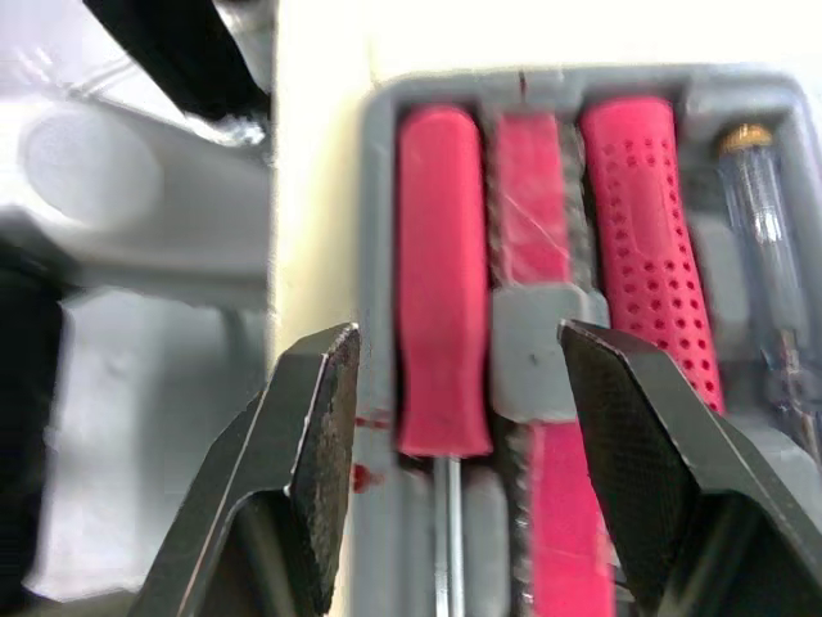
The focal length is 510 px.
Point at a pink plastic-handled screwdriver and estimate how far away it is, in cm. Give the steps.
Position in the image: (441, 217)
Edge pixels: (401, 362), (484, 361)
Apparent size = sqrt((484 - 401)^2 + (362 - 361)^2) = 83 px
Physical size: about 1.9 cm
Distance = focal length * physical size / apparent size = 510 * 1.9 / 83 = 11.7 cm
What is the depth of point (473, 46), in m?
0.160
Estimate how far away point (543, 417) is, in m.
0.112
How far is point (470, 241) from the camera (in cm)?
12.5
